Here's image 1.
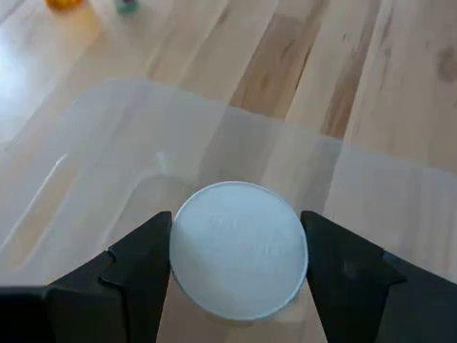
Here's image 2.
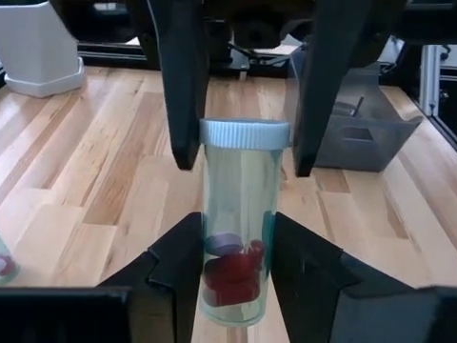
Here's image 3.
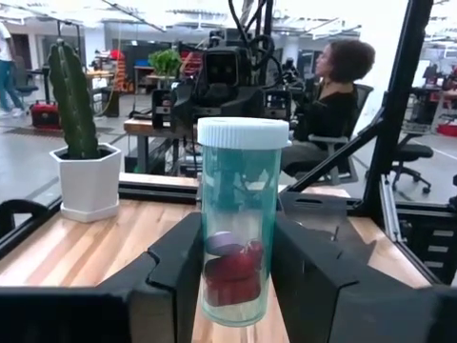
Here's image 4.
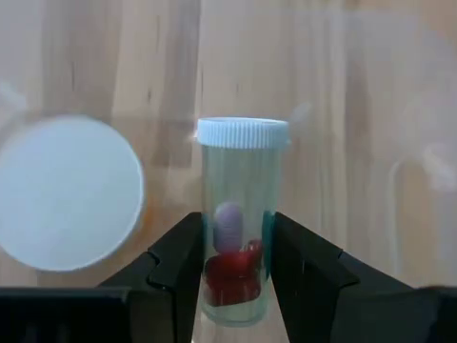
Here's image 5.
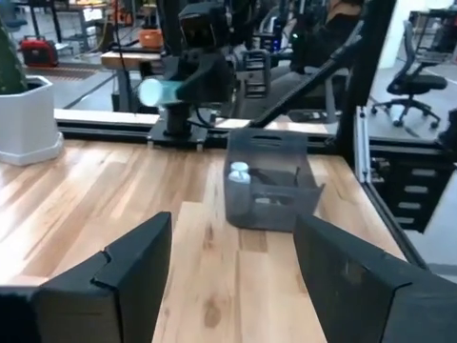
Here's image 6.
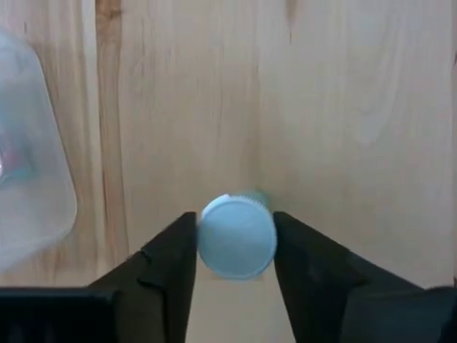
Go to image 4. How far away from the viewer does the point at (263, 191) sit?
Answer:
3.7 inches
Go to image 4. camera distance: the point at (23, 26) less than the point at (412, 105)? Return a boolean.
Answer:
true
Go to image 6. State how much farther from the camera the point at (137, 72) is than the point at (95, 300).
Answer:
5.2 inches
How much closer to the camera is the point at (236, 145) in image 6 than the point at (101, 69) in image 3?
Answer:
176.4 inches
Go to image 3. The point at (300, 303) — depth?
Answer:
3.0 inches
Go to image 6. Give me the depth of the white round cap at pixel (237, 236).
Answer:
3.7 inches
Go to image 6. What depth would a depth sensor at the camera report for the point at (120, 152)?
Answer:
6.6 inches
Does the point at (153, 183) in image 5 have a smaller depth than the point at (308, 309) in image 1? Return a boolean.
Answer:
false
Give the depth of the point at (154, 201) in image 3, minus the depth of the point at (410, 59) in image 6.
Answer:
24.5 inches
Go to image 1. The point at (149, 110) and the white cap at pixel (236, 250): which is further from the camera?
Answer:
the point at (149, 110)
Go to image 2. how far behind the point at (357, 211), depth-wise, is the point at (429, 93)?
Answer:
7.4 inches
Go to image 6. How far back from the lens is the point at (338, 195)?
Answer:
6.2 inches
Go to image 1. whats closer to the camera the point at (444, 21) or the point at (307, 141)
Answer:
the point at (307, 141)
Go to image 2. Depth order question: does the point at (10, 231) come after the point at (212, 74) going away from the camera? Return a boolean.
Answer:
false
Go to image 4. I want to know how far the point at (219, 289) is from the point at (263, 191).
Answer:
1.3 inches
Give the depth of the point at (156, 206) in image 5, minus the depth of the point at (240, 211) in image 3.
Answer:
15.8 inches
